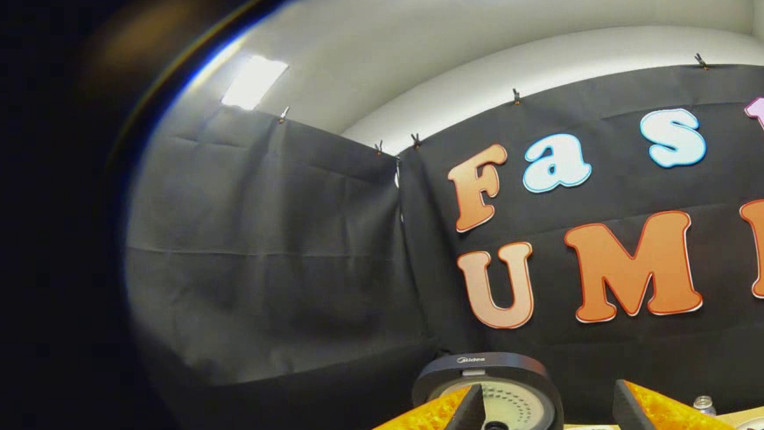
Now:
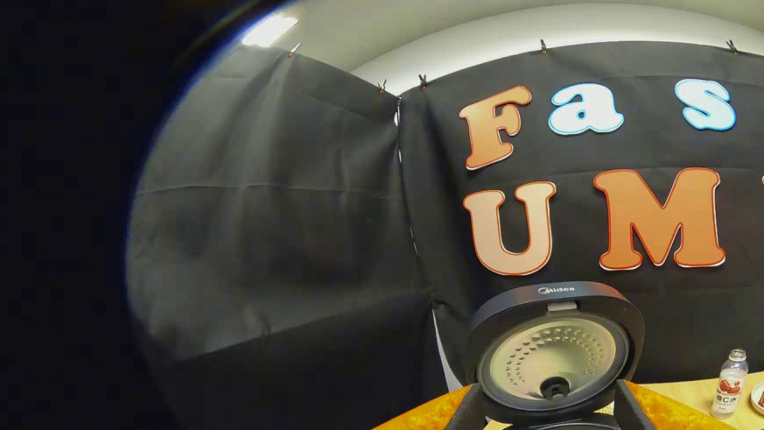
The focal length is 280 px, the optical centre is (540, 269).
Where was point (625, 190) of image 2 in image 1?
[594, 245]
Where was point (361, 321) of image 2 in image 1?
[372, 368]
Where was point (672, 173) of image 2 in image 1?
[640, 221]
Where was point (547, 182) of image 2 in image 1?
[524, 243]
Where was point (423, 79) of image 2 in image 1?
[415, 138]
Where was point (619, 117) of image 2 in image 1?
[586, 168]
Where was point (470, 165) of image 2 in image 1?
[459, 227]
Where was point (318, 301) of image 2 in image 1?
[332, 351]
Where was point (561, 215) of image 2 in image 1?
[539, 272]
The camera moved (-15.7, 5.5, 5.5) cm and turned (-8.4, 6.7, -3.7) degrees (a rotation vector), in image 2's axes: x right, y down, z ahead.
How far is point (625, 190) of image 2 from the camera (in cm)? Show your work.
In image 1: (594, 245)
Lens distortion: too large to triangulate
Estimated depth ~ 70.7 cm
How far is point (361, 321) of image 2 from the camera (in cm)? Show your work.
In image 1: (372, 368)
Lens distortion: too large to triangulate
Estimated depth ~ 69.6 cm
